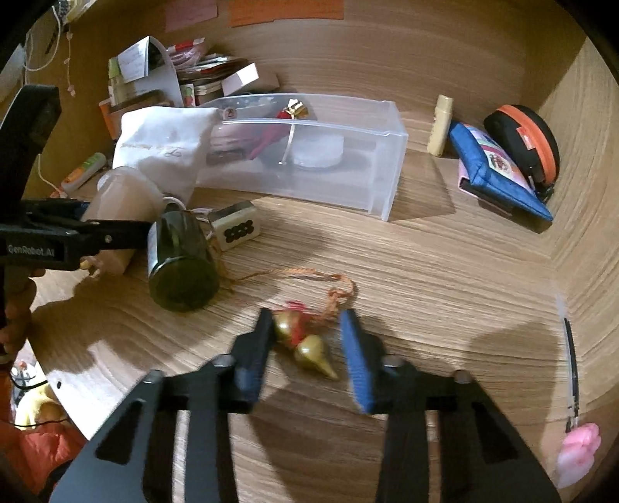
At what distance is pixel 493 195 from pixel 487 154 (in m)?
0.048

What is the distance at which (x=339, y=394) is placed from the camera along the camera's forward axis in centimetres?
10.2

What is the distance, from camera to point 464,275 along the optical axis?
0.154m

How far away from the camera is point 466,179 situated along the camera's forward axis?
23.2cm

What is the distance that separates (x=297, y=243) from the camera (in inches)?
6.93

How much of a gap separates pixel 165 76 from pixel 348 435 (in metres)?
0.482

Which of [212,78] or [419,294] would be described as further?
[212,78]

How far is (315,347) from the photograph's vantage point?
103 millimetres

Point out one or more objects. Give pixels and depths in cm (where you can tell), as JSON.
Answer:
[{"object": "clear plastic bin", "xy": [387, 155]}, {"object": "gold gourd-shaped charm", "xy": [306, 344], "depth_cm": 10.4}]

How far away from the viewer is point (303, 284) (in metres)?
0.150

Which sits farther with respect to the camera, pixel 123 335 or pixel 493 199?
pixel 493 199

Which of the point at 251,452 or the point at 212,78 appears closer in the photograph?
the point at 251,452

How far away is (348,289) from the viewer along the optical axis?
0.147 m

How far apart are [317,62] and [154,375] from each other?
44.7 centimetres

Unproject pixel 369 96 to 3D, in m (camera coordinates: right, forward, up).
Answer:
(0.106, 0.325, 0.268)

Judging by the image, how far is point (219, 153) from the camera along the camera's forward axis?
7.64 inches

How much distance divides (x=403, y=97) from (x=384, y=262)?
1.050 ft

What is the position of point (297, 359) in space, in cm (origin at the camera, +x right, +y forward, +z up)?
(-0.4, 10.7, -4.9)
